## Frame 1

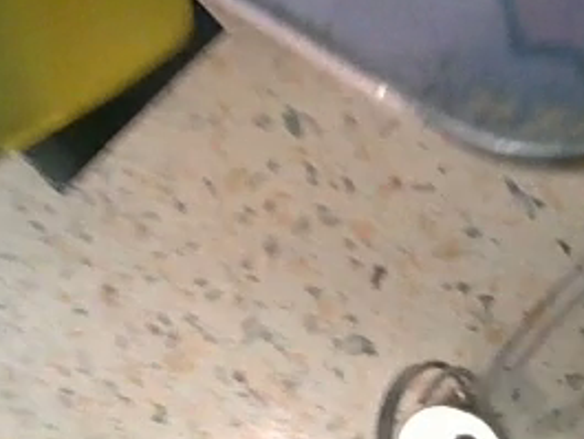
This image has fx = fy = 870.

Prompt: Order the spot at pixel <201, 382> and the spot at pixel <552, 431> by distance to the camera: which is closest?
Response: spot at pixel <552, 431>

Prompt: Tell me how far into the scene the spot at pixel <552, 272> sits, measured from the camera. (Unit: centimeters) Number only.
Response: 12.6

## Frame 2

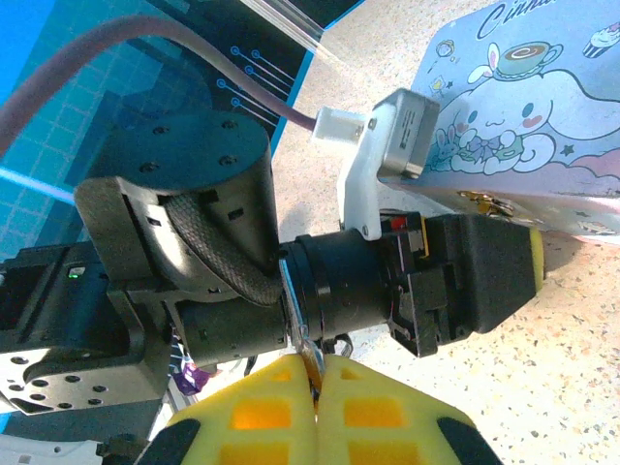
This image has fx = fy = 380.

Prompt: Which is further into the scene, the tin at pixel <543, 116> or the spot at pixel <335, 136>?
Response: spot at pixel <335, 136>

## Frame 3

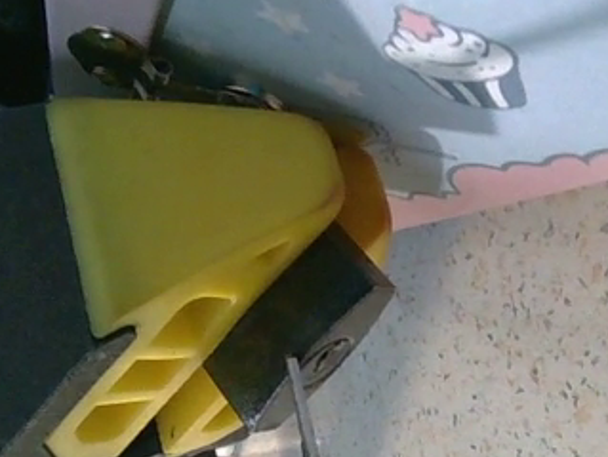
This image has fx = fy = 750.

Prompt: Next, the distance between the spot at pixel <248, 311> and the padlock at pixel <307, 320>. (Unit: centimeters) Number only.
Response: 1.0

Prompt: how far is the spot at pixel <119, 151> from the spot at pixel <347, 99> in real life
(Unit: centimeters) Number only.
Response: 3.2

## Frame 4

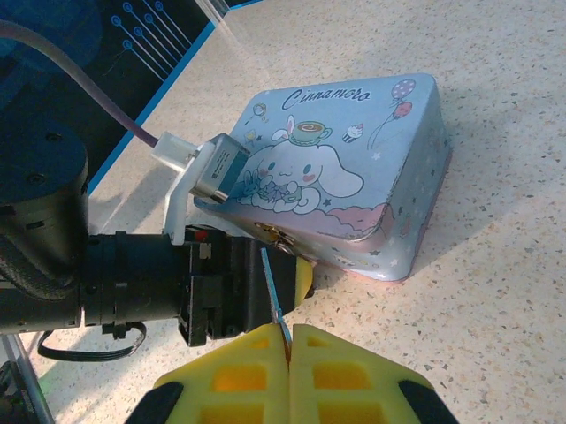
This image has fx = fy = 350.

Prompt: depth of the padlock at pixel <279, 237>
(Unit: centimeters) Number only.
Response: 25.1

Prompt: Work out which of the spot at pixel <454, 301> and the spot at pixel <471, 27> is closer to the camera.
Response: spot at pixel <454, 301>

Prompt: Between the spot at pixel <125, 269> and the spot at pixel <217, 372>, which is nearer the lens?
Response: spot at pixel <217, 372>

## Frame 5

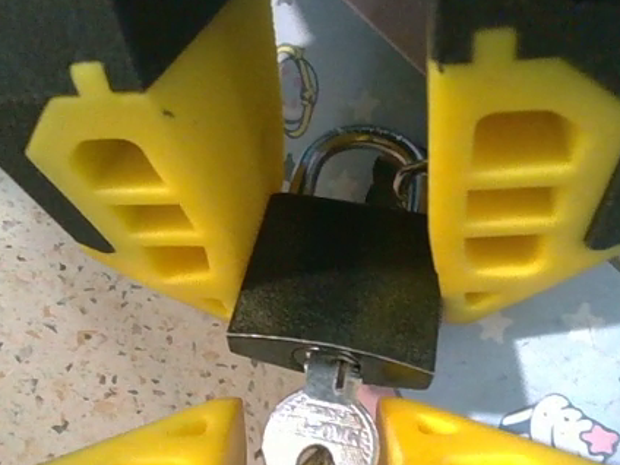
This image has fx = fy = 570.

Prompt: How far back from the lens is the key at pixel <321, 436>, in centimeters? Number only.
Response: 8.5

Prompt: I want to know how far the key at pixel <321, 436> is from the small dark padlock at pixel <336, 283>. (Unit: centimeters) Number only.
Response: 2.3

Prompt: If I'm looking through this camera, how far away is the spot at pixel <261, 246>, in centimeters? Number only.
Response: 9.6

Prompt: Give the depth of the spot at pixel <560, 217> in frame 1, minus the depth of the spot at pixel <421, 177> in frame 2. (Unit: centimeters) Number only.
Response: -10.9

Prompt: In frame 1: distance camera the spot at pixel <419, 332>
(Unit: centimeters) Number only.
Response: 13.6

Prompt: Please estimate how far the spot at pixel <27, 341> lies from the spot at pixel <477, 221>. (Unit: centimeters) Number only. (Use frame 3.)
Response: 15.6

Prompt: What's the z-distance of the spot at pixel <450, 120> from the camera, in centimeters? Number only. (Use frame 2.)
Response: 23.5

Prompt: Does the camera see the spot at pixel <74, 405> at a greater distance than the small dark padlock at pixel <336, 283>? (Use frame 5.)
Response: yes

